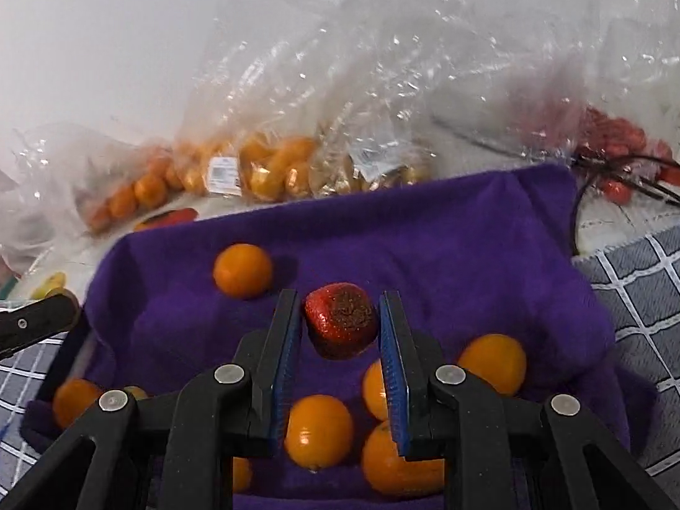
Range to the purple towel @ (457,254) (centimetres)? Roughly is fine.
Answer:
Estimated at 24 centimetres.
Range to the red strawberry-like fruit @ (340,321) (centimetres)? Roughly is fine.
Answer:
Estimated at 11 centimetres.
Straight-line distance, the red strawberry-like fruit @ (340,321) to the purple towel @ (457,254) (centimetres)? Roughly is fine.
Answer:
Around 15 centimetres.
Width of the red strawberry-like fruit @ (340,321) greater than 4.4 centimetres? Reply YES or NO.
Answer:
NO
